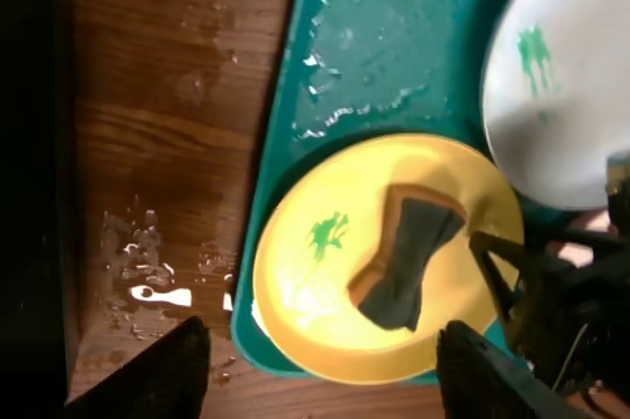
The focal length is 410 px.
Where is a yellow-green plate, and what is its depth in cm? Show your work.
Position in the image: (326, 233)
Edge pixels: (275, 343), (498, 173)
Span in pixels = sqrt((498 - 275)^2 + (343 - 173)^2) = 280 px
Real span ≈ 18.7 cm
Depth = focal length * real span / span in pixels = 410 * 18.7 / 280 = 27.4 cm
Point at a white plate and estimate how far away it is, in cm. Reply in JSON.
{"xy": [535, 53], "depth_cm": 24.9}
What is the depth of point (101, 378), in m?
0.28
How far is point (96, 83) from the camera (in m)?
0.22
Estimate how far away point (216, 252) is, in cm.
26.6
